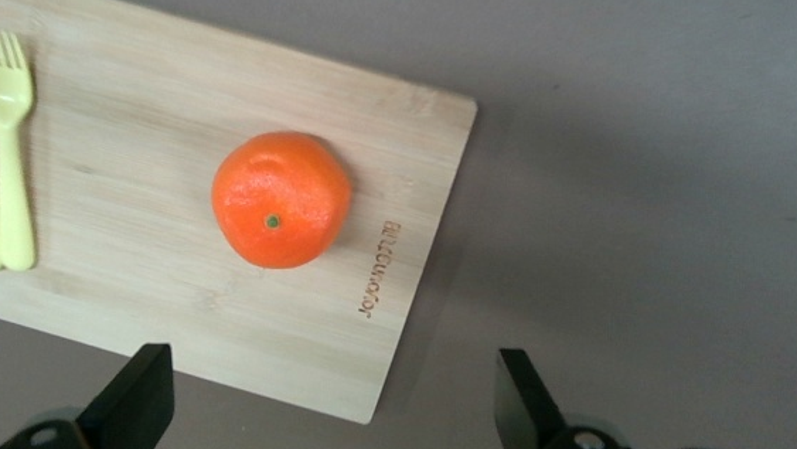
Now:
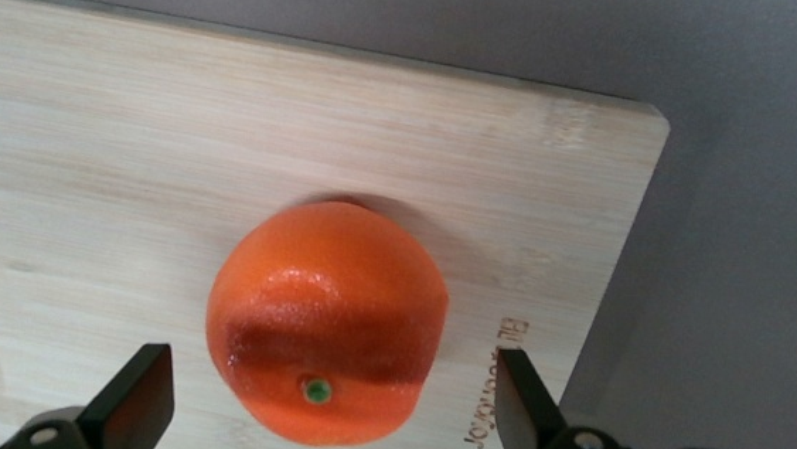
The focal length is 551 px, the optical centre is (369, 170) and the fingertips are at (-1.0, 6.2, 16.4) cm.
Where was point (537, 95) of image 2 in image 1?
[407, 83]
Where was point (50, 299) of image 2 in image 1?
[97, 194]
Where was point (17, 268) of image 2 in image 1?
[80, 170]
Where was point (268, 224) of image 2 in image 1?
[253, 140]
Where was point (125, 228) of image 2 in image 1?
[159, 147]
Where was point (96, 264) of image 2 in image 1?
[135, 170]
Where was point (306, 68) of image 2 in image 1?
[283, 57]
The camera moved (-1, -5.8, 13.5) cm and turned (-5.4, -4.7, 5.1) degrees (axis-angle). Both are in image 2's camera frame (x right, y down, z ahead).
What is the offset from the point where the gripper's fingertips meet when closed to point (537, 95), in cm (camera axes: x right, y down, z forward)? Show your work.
Same point in image 1: (407, 83)
Lens distortion: small
Corrected for the turn = (407, 83) rotated by (5.4, 4.7, -5.1) degrees = (443, 23)
Shift in x = 443 - 537 = -94 px
Pixels from centre = 443 - 369 = 74 px
Depth = (focal length * move right - pixels from centre * move ahead) / shift = (551 * (-1) - 74 * 13.5) / (-94) = (-551 - 999) / (-94) = -1550 / (-94) = 16.5 cm
Right of the camera = (x - centre x) * depth / focal length = (537 - 369) * 16.5 / 551 = 5.0 cm
Down from the camera = (y - centre y) * depth / focal length = (95 - 170) * 16.5 / 551 = -2.2 cm
Offset = (right, down, depth) - fingertips = (5.0, -2.2, 16.5) - (-1.0, 6.2, 16.4) = (6.0, -8.4, 0.1) cm
Between the fingers? no
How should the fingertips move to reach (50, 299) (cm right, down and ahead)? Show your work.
Same point in image 1: (97, 194)
Lens distortion: small
Corrected for the turn = (97, 194) rotated by (5.4, 4.7, -5.1) degrees = (152, 163)
Shift in y = 163 - 299 = -136 px
Pixels from centre = 163 - 170 = -7 px
Depth = (focal length * move down - pixels from centre * move ahead) / shift = (551 * (-5.8) - (-7) * 13.5) / (-136) = (-3195.8 - (-94.5)) / (-136) = -3101.3 / (-136) = 22.8 cm
Right of the camera = (x - centre x) * depth / focal length = (50 - 369) * 22.8 / 551 = -13.2 cm
Down from the camera = (y - centre y) * depth / focal length = (299 - 170) * 22.8 / 551 = 5.3 cm
Offset = (right, down, depth) - fingertips = (-13.2, 5.3, 22.8) - (-1.0, 6.2, 16.4) = (-12.2, -0.9, 6.4) cm
Between the fingers? no
